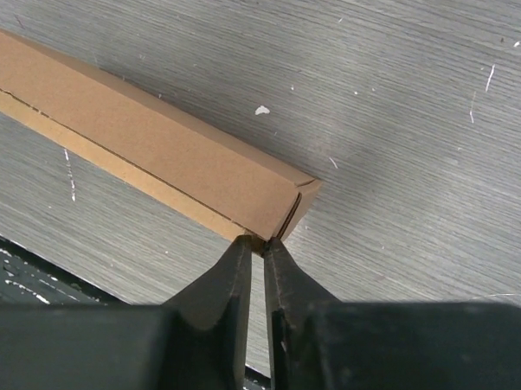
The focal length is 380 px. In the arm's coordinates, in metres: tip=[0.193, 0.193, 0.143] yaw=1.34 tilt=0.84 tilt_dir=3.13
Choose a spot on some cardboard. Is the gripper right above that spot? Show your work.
Cardboard: pixel (217, 180)
Spot straight below the gripper: (255, 245)
Offset right in the image ≈ -0.013 m
Offset up in the image ≈ 0.026 m
Image right, in the arm's axes = (cos(yaw), sin(yaw)) = (cos(1.34), sin(1.34)) = (0.229, 0.973)
Image up, in the arm's axes = (-sin(yaw), cos(yaw)) = (-0.973, 0.229)
Move = offset right × image right + offset up × image up = -0.013 × (0.229, 0.973) + 0.026 × (-0.973, 0.229) = (-0.028, -0.007) m
Target = tip + move = (0.193, 0.193) + (-0.028, -0.007) = (0.165, 0.186) m
Length of the move = √((-0.028)² + (-0.007)²) = 0.029 m
Lined up (within 0.02 m)? 0.029 ≥ 0.02, so no
